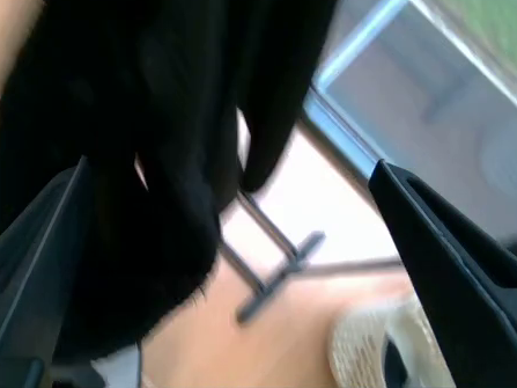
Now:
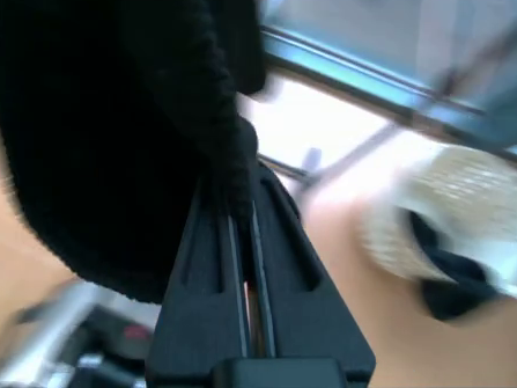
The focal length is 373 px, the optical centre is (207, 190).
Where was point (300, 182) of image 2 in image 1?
[290, 262]
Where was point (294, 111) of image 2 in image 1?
[314, 190]
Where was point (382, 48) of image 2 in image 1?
[423, 168]
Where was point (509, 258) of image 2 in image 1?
out of view
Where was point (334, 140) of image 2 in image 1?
[342, 235]
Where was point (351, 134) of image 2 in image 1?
[359, 236]
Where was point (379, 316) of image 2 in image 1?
out of view
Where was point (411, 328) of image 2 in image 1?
out of view
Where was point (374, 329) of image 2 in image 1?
out of view
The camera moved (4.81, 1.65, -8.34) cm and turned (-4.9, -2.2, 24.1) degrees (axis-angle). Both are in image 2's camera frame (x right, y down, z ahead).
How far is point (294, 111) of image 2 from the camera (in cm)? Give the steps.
Match in image 1: (314, 190)
Lens distortion: small
With the camera's turn undone = (314, 190) rotated by (4.9, 2.2, -24.1) degrees = (314, 111)
Parallax in x = 314 - 294 = 20 px
Pixels from centre = 314 - 207 = 107 px
Depth = (focal length * move right - pixels from centre * move ahead) / parallax = (373 * 4.81 - 107 * (-8.34)) / 20 = (1794.13 - (-892.38)) / 20 = 2686.51 / 20 = 134.3 cm
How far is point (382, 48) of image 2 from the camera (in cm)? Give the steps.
Match in image 1: (423, 168)
Lens distortion: small
With the camera's turn undone = (423, 168) rotated by (4.9, 2.2, -24.1) degrees = (411, 42)
Parallax in x = 411 - 382 = 29 px
Pixels from centre = 411 - 207 = 204 px
Depth = (focal length * move right - pixels from centre * move ahead) / parallax = (373 * 4.81 - 204 * (-8.34)) / 29 = (1794.13 - (-1701.36)) / 29 = 3495.49 / 29 = 120.5 cm
